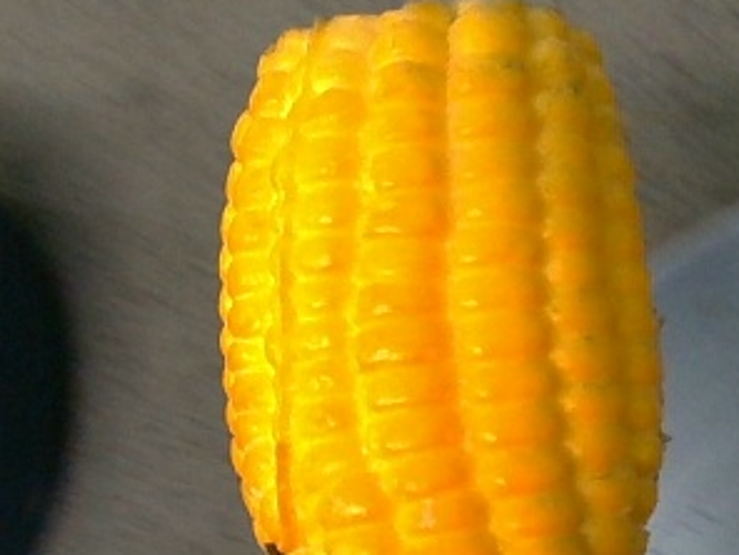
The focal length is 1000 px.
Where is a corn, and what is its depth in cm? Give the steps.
Location: (440, 331)
Opposite edges: (248, 507), (654, 480)
Span in the image = sqrt((654 - 248)^2 + (507 - 480)^2) = 407 px
Actual span: about 3.5 cm
Depth = focal length * actual span / span in the image = 1000 * 3.5 / 407 = 8.6 cm
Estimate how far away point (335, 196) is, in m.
0.085
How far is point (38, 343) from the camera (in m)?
0.279
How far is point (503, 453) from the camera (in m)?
0.077
